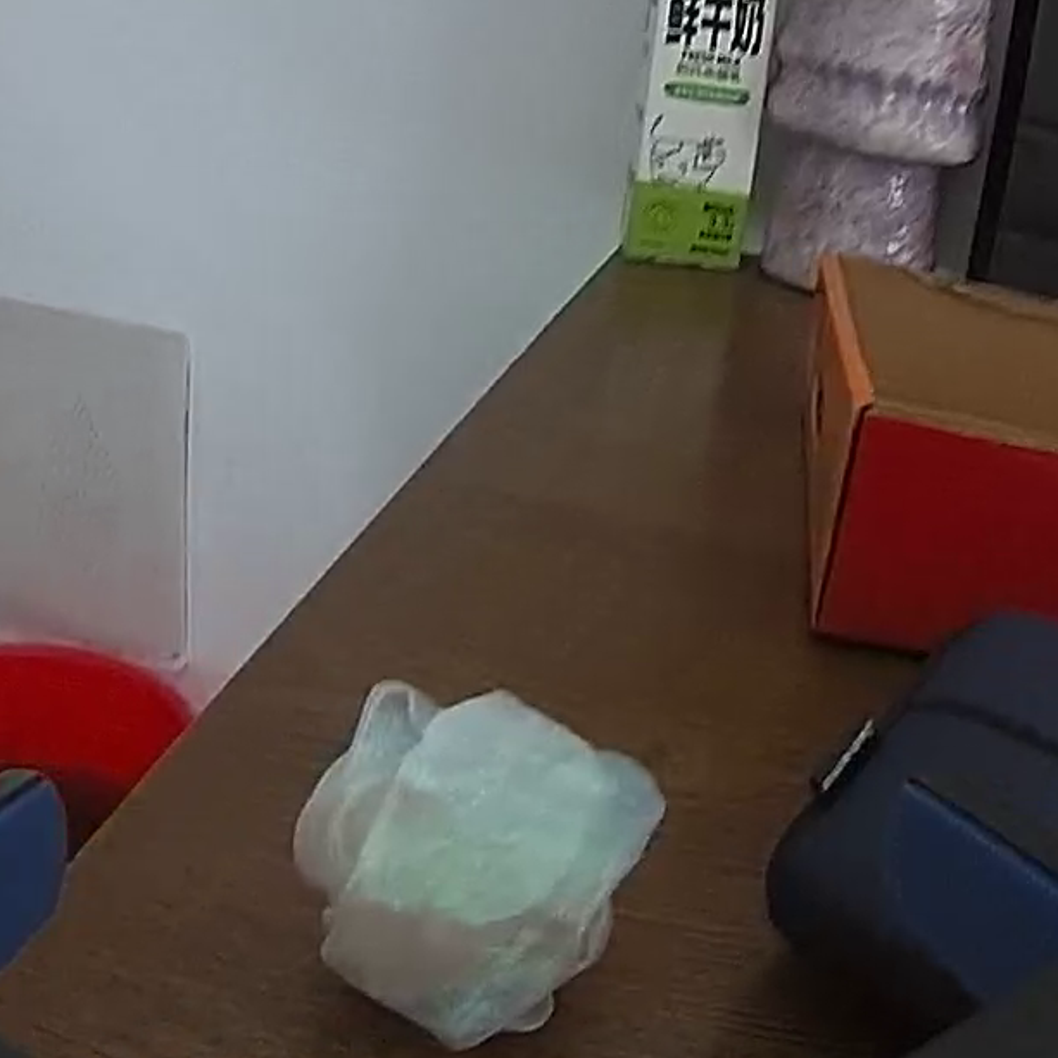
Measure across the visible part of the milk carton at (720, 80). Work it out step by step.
Real span ≈ 7.4 cm
Edges: (646, 71), (766, 87)
Apparent span = sqrt((766 - 646)^2 + (87 - 71)^2) = 121 px
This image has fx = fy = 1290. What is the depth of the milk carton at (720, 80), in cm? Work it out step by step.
Depth = focal length * real span / apparent span = 1290 * 7.4 / 121 = 78.9 cm
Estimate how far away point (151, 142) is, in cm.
99.0
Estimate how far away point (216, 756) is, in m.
0.30
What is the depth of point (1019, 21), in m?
0.71
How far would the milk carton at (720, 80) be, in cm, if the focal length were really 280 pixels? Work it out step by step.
Depth = focal length * real span / apparent span = 280 * 7.4 / 121 = 17.1 cm
